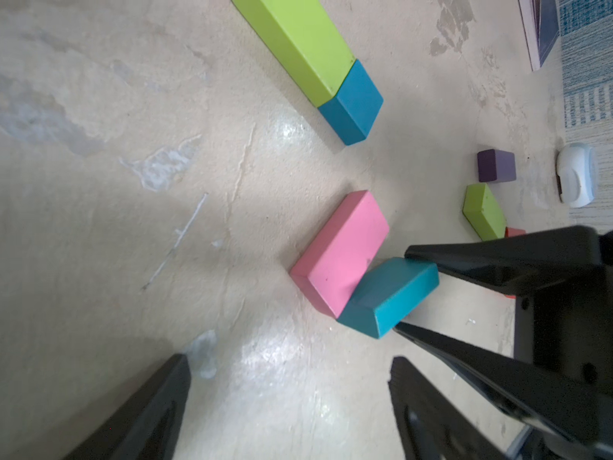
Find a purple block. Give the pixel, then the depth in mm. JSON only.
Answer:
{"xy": [496, 165], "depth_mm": 255}

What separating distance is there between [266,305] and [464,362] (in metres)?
0.10

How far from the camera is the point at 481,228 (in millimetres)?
250

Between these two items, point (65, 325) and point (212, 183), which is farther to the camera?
point (212, 183)

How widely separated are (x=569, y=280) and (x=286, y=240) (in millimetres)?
150

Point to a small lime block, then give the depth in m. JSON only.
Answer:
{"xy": [483, 211], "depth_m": 0.234}

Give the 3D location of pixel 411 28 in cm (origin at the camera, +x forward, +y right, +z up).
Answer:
(19.2, 7.8, 14.1)

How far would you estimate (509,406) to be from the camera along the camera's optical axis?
13.5cm

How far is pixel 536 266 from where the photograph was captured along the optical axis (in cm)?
13.9

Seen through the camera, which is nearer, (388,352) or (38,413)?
(38,413)

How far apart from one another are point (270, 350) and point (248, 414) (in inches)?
0.96

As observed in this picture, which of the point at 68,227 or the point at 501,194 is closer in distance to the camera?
the point at 68,227

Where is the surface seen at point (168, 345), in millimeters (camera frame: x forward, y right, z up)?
(88, -49, -38)

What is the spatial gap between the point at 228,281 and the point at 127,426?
5.0cm

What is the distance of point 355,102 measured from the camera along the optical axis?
0.433 ft

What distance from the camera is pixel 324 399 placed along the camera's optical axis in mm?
132

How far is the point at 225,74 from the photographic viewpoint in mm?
104

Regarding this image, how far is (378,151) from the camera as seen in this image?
163 millimetres

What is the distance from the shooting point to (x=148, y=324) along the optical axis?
8.5cm
